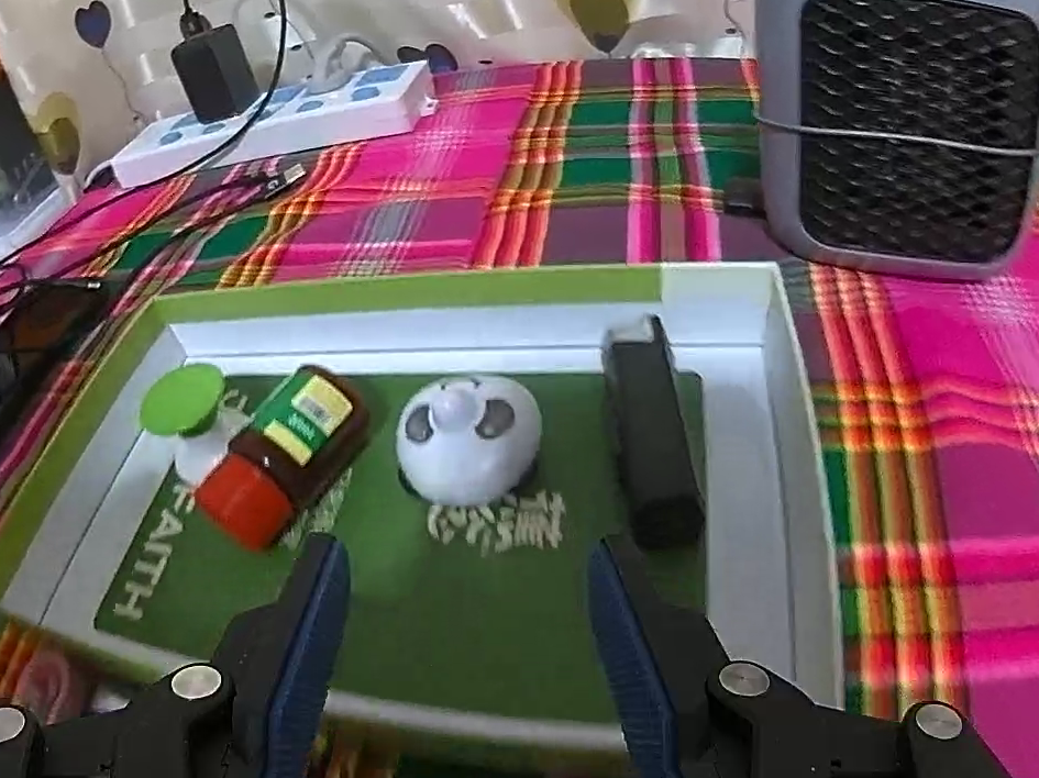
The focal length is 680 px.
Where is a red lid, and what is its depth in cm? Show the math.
Position in the image: (238, 495)
Opposite edges: (211, 473), (281, 533)
Size in pixels = √((281 - 211)² + (533 - 473)²) = 92 px
Real size ≈ 2.7 cm
Depth = focal length · real size / size in pixels = 680 · 2.7 / 92 = 20.0 cm
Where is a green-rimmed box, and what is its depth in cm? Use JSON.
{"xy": [79, 509], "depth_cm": 21.7}
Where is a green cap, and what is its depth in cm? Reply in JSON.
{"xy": [183, 400], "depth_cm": 21.4}
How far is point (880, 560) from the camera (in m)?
0.153
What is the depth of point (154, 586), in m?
0.197
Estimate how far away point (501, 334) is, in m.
0.234
